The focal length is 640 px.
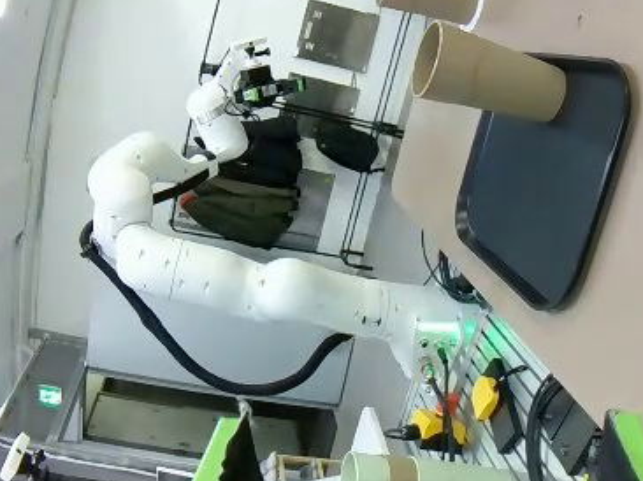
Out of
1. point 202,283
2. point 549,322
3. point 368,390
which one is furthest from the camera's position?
point 368,390

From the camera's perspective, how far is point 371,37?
4.42 m

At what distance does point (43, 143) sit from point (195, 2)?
148.8 cm

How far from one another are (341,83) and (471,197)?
12.444 feet

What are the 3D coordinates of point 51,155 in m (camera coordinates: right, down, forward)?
(-2.048, -0.638, 4.502)

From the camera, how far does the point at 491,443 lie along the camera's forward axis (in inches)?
38.29

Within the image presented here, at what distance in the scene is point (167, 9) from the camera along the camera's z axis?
4.28 metres

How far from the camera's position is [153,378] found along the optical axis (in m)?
4.54

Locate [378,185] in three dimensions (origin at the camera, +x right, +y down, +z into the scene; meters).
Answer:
(0.417, -0.409, 4.671)

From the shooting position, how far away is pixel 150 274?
107.7 centimetres

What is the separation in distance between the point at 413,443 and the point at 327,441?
4069mm

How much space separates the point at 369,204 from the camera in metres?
4.71

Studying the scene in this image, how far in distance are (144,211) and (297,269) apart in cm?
30.1

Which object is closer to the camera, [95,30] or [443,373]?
[443,373]

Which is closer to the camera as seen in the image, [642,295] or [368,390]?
[642,295]

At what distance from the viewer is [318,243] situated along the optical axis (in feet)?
15.65

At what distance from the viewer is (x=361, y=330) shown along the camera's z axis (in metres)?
1.13

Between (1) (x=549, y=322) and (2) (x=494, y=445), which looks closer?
(1) (x=549, y=322)

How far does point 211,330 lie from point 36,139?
6.130ft

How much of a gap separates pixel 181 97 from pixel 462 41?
4.09 meters

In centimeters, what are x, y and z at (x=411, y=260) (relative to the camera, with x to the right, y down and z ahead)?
(54.9, 12.3, 384.6)

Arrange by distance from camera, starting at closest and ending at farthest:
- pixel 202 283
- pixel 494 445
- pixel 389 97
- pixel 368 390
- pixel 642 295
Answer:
pixel 642 295 < pixel 494 445 < pixel 202 283 < pixel 368 390 < pixel 389 97

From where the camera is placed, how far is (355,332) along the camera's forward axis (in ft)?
3.73
